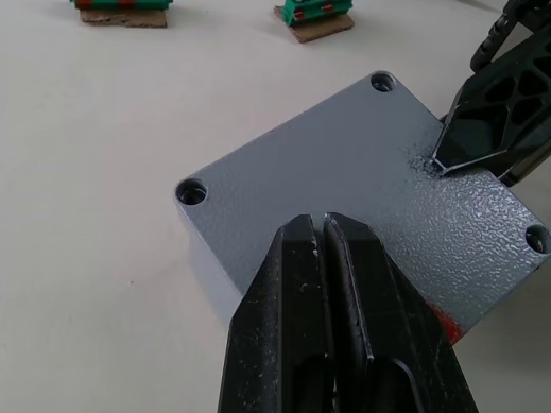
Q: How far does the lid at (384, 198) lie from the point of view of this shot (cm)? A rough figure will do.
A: 12
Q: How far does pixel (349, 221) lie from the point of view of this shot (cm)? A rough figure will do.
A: 9
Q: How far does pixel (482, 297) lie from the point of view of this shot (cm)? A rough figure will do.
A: 10
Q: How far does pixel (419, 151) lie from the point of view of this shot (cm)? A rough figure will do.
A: 12
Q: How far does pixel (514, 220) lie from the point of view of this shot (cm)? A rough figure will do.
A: 11
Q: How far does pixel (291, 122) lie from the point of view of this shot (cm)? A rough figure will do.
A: 13
